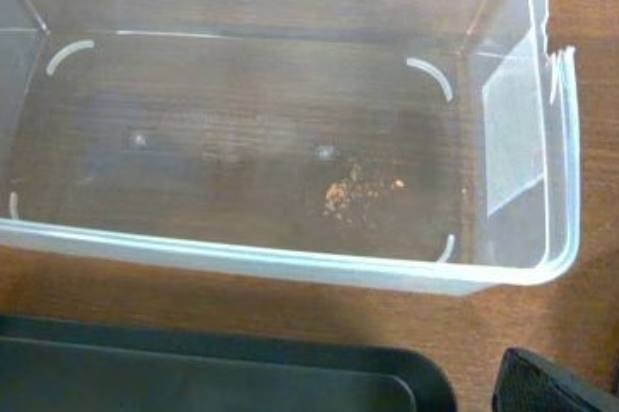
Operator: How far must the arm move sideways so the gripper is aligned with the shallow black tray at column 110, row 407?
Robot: left 6.6 centimetres
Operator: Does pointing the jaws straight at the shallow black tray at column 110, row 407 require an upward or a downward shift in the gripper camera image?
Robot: down
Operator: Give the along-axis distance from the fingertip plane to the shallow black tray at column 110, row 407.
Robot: approximately 14.6 centimetres
